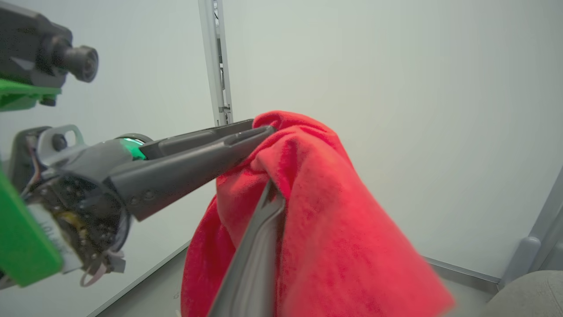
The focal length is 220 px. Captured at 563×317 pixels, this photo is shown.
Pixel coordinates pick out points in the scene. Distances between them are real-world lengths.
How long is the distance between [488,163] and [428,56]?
298mm

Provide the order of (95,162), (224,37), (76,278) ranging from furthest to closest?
(224,37) → (76,278) → (95,162)

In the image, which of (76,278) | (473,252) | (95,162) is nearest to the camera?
(95,162)

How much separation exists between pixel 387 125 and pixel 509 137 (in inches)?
10.30

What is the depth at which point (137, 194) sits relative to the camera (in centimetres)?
10.6

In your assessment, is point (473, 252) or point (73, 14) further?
point (473, 252)

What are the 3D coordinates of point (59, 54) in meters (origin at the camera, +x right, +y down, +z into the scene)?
(-0.111, -0.052, 0.101)

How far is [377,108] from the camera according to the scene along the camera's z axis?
0.59 m

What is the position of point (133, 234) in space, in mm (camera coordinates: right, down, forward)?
(-403, 209, 580)

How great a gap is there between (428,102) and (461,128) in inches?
3.93

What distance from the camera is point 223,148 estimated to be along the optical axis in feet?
0.40

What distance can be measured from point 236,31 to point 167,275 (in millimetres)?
837

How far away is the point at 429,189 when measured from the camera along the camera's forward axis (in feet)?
1.94

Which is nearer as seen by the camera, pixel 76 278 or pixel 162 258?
pixel 76 278

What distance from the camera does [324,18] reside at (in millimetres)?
572

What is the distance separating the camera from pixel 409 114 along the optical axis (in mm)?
557

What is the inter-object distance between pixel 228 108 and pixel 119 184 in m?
0.78

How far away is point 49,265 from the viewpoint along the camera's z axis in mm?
90

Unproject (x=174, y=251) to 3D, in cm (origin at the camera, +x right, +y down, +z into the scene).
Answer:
(-35.4, 31.1, 70.7)

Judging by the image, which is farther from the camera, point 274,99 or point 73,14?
point 274,99

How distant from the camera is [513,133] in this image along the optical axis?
18.30 inches

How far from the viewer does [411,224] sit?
0.64 metres

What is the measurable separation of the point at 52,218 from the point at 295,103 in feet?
2.17
